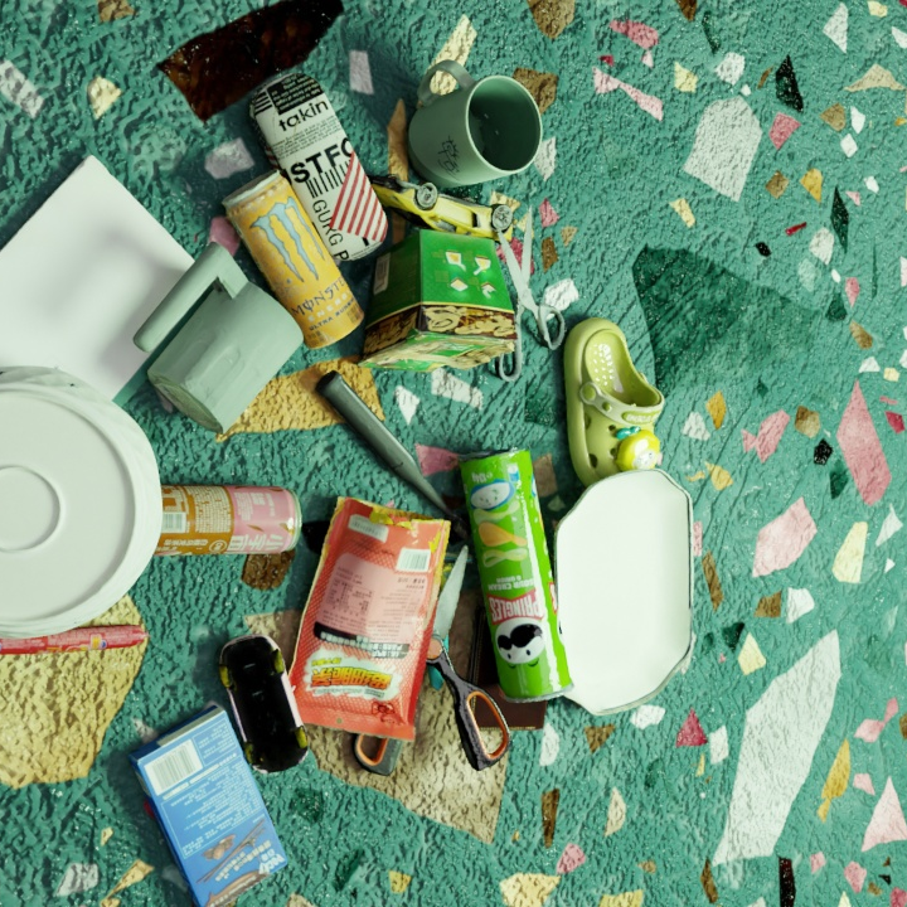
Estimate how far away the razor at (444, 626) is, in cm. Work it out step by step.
Opposite edges: (462, 546), (452, 693)
Physical size across the line of sight ≈ 13.9 cm
Apparent size = √((462 − 452)² + (693 − 546)²) = 147 px
Focal length ≈ 1160 px
Distance from the camera = focal length × physical size / apparent size = 1160 × 13.9 / 147 = 109.7 cm
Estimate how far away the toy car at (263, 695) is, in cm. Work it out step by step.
Opposite edges: (242, 635), (281, 771)
Physical size across the line of sight ≈ 12.1 cm
Apparent size = √((281 − 242)² + (771 − 635)²) = 141 px
Distance from the camera = focal length × physical size / apparent size = 1160 × 12.1 / 141 = 99.5 cm
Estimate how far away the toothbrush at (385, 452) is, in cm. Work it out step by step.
Opposite edges: (320, 377), (466, 534)
Physical size across the line of sight ≈ 19.7 cm
Apparent size = √((466 − 320)² + (534 − 377)²) = 214 px
Distance from the camera = focal length × physical size / apparent size = 1160 × 19.7 / 214 = 106.8 cm
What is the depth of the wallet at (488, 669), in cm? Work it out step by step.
Opposite edges: (473, 624), (541, 728)
Physical size across the line of sight ≈ 12.3 cm
Apparent size = √((541 − 473)² + (728 − 624)²) = 124 px
Distance from the camera = focal length × physical size / apparent size = 1160 × 12.3 / 124 = 115.1 cm
